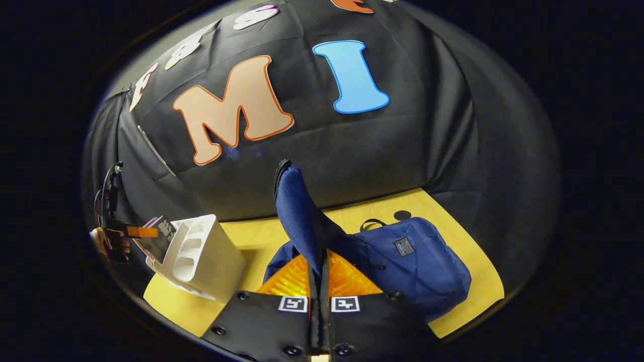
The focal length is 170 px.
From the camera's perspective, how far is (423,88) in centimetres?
34.2

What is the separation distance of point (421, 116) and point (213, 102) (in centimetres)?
63.6

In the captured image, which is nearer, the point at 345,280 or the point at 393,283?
the point at 345,280

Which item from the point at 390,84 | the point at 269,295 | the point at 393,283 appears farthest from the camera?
the point at 390,84

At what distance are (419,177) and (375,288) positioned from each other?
56.1 centimetres

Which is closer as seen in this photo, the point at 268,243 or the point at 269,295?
the point at 269,295

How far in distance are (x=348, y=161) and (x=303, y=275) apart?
1.362 feet

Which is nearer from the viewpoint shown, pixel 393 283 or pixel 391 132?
pixel 393 283

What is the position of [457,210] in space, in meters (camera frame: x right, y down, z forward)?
(0.526, 0.111, 0.448)

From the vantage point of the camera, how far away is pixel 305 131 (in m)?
0.415

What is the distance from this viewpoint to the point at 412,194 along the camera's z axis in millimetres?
543

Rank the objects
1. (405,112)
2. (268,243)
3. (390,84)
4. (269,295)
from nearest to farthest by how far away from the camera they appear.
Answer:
1. (269,295)
2. (390,84)
3. (405,112)
4. (268,243)

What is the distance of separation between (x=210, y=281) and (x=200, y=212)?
451 millimetres

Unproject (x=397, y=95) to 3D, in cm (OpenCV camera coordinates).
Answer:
(22.4, -30.0, 36.3)

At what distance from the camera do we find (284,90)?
34.9 centimetres

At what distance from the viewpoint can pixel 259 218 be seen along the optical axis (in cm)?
60.6

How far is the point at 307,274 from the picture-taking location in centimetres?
9.6

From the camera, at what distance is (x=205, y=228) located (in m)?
0.338

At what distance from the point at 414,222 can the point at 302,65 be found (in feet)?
1.793

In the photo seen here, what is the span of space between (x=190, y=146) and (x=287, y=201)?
528mm

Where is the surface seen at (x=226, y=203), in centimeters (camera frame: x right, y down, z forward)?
(-36.1, 7.9, 53.8)

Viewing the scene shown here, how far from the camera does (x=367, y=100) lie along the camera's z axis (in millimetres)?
374

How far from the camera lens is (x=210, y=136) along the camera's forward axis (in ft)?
1.262
